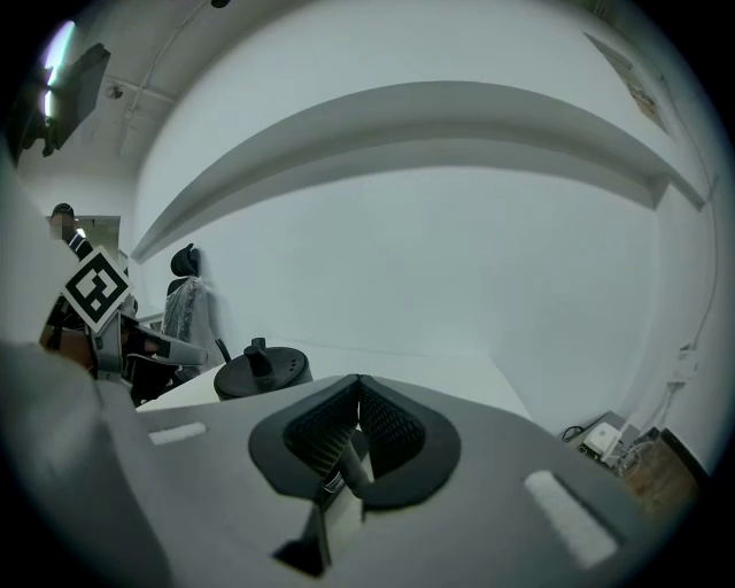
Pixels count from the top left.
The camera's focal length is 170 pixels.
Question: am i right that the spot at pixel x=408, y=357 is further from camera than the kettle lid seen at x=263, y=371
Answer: yep

